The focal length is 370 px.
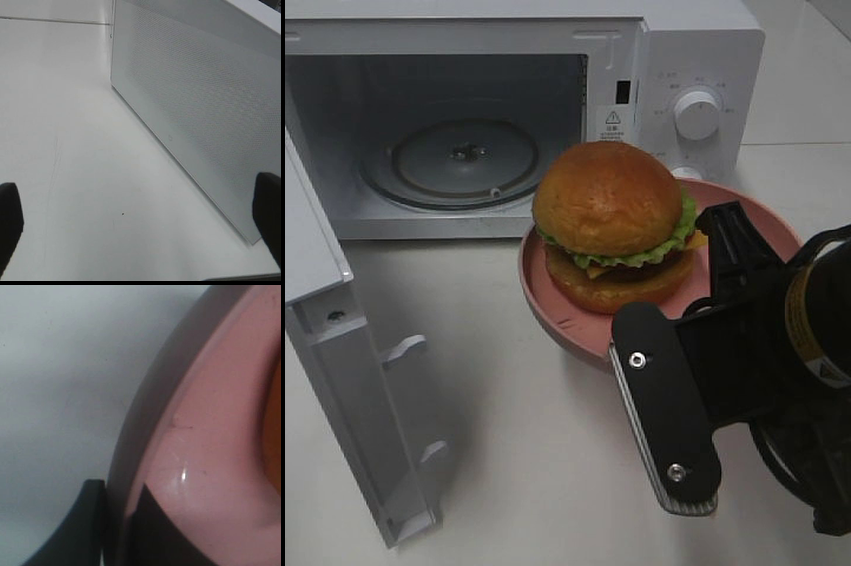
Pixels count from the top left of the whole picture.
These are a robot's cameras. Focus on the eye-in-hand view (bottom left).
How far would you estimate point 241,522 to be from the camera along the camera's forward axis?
156mm

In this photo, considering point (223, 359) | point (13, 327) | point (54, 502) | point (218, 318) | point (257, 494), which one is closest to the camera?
point (218, 318)

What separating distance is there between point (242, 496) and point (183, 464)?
3.8 cm

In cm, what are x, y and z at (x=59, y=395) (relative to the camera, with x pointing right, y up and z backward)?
(-5.1, 1.9, -22.8)

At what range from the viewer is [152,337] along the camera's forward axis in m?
0.25

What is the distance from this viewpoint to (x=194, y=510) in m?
0.14

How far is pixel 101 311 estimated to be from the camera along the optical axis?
0.737ft

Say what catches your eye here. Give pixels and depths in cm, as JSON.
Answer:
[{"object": "plate", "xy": [207, 469], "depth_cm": 13.9}]

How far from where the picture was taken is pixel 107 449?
26.0 cm

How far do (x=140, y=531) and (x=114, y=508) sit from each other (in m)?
0.01

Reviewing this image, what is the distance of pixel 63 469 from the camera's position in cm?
24.4

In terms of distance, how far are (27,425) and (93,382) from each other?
0.05 m

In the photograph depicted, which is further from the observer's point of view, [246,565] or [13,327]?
[13,327]

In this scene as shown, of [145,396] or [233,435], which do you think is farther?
[233,435]

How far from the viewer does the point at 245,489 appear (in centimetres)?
15.3

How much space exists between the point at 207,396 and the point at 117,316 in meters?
0.13

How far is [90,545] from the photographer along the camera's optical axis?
0.08 meters

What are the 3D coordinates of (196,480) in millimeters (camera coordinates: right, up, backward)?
(20, -20, -137)
